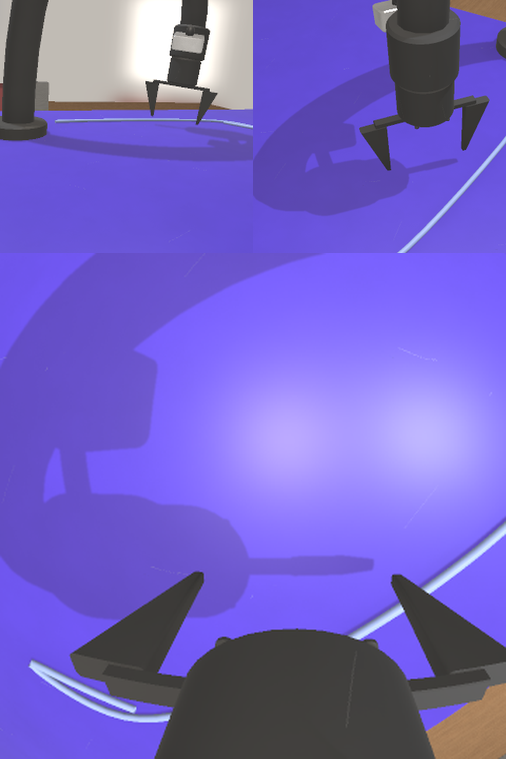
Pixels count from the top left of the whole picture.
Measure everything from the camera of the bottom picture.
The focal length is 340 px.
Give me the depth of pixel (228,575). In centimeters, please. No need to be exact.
17
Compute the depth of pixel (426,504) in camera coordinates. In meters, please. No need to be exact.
0.15
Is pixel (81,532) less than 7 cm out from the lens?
no
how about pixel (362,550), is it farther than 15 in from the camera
no
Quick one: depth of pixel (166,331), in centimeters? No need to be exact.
14
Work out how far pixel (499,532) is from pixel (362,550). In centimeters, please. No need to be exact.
8
